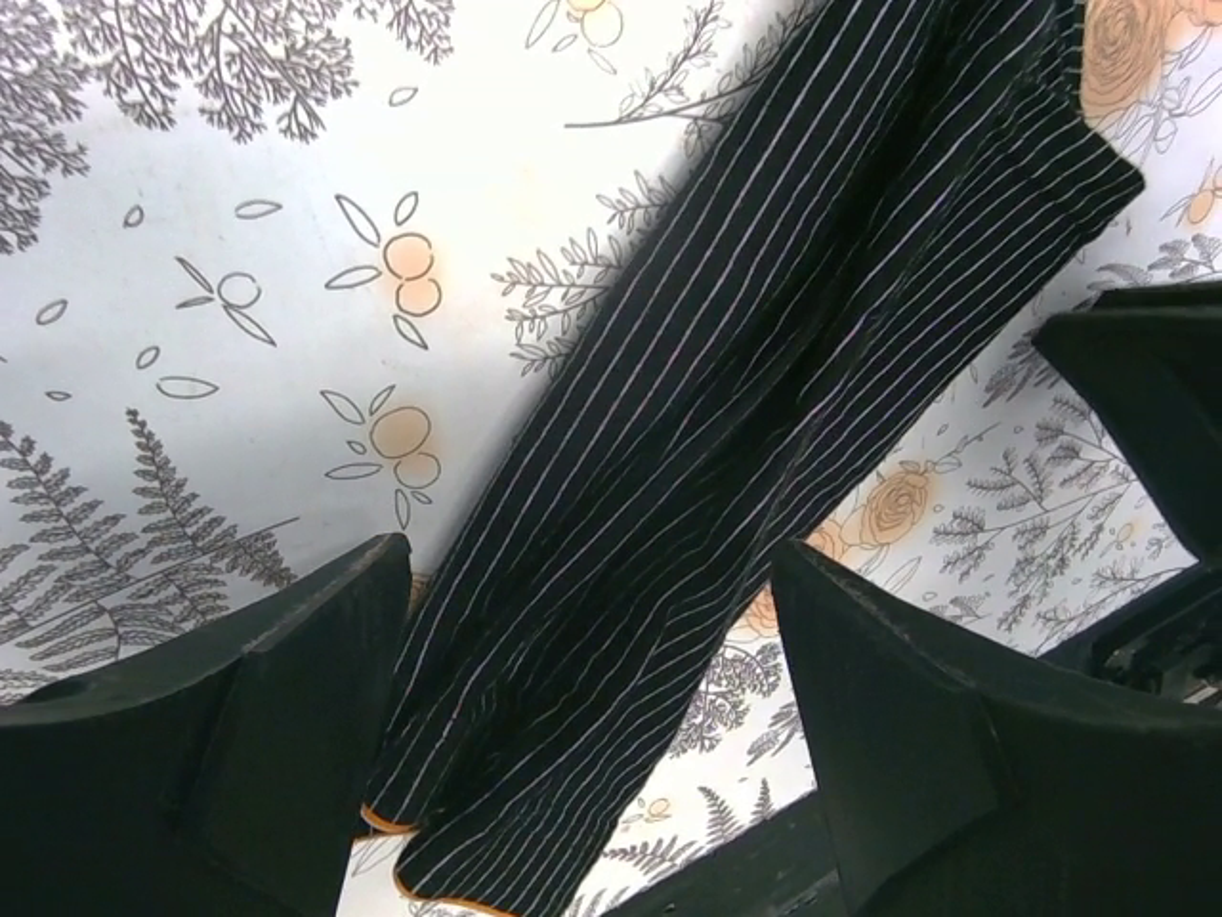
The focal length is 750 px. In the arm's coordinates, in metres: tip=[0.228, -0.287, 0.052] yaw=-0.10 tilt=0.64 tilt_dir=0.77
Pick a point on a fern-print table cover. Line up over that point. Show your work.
Fern-print table cover: pixel (316, 237)
Where the gripper would land: (545, 509)
Offset right in the image ≈ -0.040 m
Offset up in the image ≈ 0.059 m
Image right, in the arm's axes = (cos(yaw), sin(yaw)) = (cos(-0.10), sin(-0.10)) = (0.995, -0.100)
Image up, in the arm's axes = (-sin(yaw), cos(yaw)) = (0.100, 0.995)
Move = offset right × image right + offset up × image up = -0.040 × (0.995, -0.100) + 0.059 × (0.100, 0.995) = (-0.034, 0.063) m
Target = tip + move = (0.228, -0.287) + (-0.034, 0.063) = (0.194, -0.224) m
Distance to move = √((-0.034)² + 0.063²) = 0.072 m
Lined up already (within 0.02 m)? 0.072 ≥ 0.02, so no
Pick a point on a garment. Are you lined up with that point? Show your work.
Garment: pixel (909, 172)
Where the gripper would land: (545, 509)
Offset right in the image ≈ 0.088 m
Offset up in the image ≈ 0.071 m
Image right, in the arm's axes = (cos(yaw), sin(yaw)) = (cos(-0.10), sin(-0.10)) = (0.995, -0.100)
Image up, in the arm's axes = (-sin(yaw), cos(yaw)) = (0.100, 0.995)
Move = offset right × image right + offset up × image up = 0.088 × (0.995, -0.100) + 0.071 × (0.100, 0.995) = (0.095, 0.062) m
Target = tip + move = (0.228, -0.287) + (0.095, 0.062) = (0.323, -0.225) m
Distance to move = √(0.095² + 0.062²) = 0.113 m
Lined up (within 0.02 m)? 0.113 ≥ 0.02, so no
